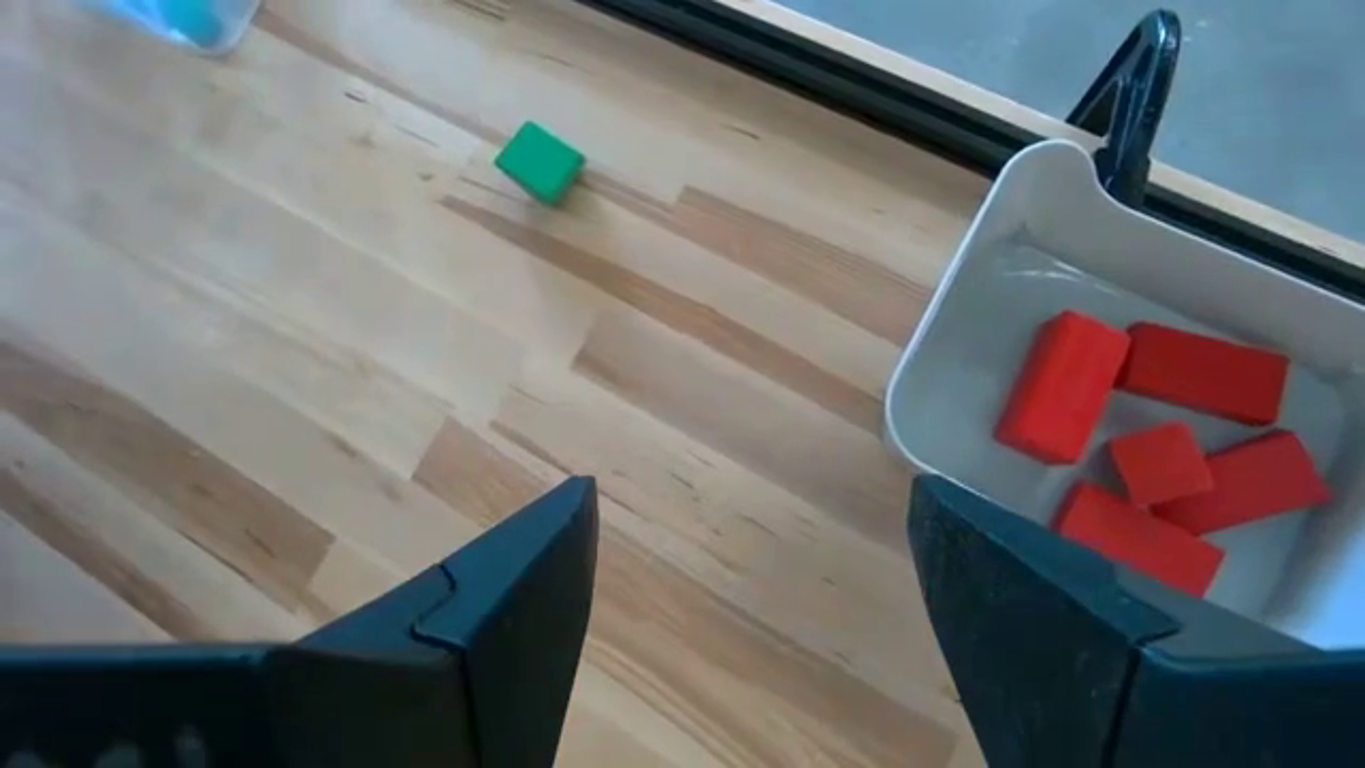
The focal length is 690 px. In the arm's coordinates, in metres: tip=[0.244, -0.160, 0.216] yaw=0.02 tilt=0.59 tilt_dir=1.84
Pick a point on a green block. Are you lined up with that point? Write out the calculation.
Green block: at (538, 161)
Where the gripper would land: (796, 523)
Error right in the image ≈ -0.126 m
Error up in the image ≈ 0.185 m
Image right, in the arm's axes = (cos(yaw), sin(yaw)) = (cos(0.02), sin(0.02)) = (1.000, 0.020)
Image up, in the arm's axes = (-sin(yaw), cos(yaw)) = (-0.020, 1.000)
Move = error right * image right + error up * image up = -0.126 * (1.000, 0.020) + 0.185 * (-0.020, 1.000) = (-0.130, 0.182) m
Target = tip + move = (0.244, -0.160) + (-0.130, 0.182) = (0.114, 0.022) m
Length of the move = sqrt((-0.130)^2 + 0.182^2) = 0.224 m
Lined up (within 0.02 m)? 0.224 >= 0.02, so no
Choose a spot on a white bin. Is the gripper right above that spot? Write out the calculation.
White bin: at (1058, 252)
Where the gripper would land: (796, 523)
Error right in the image ≈ 0.130 m
Error up in the image ≈ 0.126 m
Image right, in the arm's axes = (cos(yaw), sin(yaw)) = (cos(0.02), sin(0.02)) = (1.000, 0.020)
Image up, in the arm's axes = (-sin(yaw), cos(yaw)) = (-0.020, 1.000)
Move = error right * image right + error up * image up = 0.130 * (1.000, 0.020) + 0.126 * (-0.020, 1.000) = (0.127, 0.129) m
Target = tip + move = (0.244, -0.160) + (0.127, 0.129) = (0.371, -0.031) m
Length of the move = sqrt(0.127^2 + 0.129^2) = 0.181 m
Lined up (within 0.02 m)? 0.181 >= 0.02, so no
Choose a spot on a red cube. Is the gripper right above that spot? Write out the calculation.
Red cube: at (1159, 457)
Where the gripper would land: (796, 523)
Error right in the image ≈ 0.155 m
Error up in the image ≈ 0.026 m
Image right, in the arm's axes = (cos(yaw), sin(yaw)) = (cos(0.02), sin(0.02)) = (1.000, 0.020)
Image up, in the arm's axes = (-sin(yaw), cos(yaw)) = (-0.020, 1.000)
Move = error right * image right + error up * image up = 0.155 * (1.000, 0.020) + 0.026 * (-0.020, 1.000) = (0.154, 0.029) m
Target = tip + move = (0.244, -0.160) + (0.154, 0.029) = (0.398, -0.131) m
Length of the move = sqrt(0.154^2 + 0.029^2) = 0.157 m
Lined up (within 0.02 m)? 0.157 >= 0.02, so no
